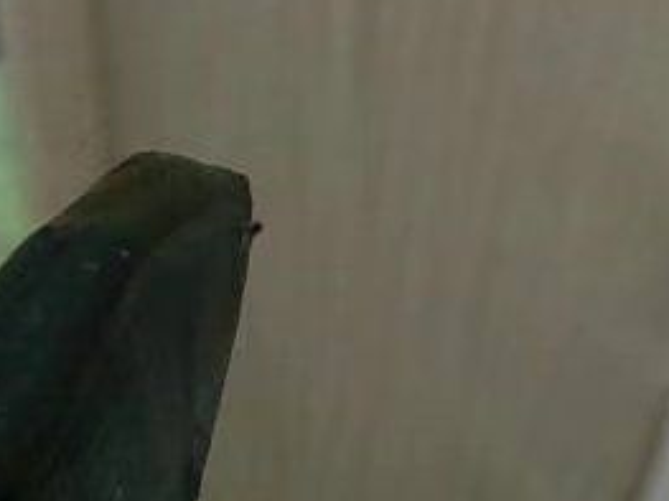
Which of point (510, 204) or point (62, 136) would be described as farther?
point (510, 204)

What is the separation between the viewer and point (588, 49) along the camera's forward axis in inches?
12.38

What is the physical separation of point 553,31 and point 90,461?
0.845 ft

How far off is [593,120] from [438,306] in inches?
3.35

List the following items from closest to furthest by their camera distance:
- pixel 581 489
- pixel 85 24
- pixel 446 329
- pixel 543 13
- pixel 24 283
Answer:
pixel 24 283, pixel 85 24, pixel 543 13, pixel 446 329, pixel 581 489

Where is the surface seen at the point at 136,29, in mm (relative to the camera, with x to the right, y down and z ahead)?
(-44, -51, 243)

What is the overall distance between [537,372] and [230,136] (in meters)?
0.201

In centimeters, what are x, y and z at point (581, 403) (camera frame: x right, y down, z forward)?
(10.9, 6.8, 45.5)

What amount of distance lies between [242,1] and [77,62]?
4.0 cm

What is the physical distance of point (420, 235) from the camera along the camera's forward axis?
0.339 m

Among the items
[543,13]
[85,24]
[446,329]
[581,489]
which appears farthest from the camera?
[581,489]

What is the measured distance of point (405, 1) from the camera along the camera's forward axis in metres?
0.272

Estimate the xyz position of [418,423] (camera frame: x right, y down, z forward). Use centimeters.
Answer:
(3.4, 6.6, 41.1)

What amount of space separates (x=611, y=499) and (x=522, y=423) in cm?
12.3

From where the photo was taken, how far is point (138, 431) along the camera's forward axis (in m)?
0.079

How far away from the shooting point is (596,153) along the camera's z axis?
1.148 feet

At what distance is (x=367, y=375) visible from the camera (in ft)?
1.235

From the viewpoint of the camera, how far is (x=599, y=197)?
0.366 m

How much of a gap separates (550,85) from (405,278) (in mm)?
81

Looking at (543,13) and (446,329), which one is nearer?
(543,13)

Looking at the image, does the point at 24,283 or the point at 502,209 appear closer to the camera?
the point at 24,283

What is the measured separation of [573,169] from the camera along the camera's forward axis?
351 millimetres

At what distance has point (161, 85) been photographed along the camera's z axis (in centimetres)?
25.7
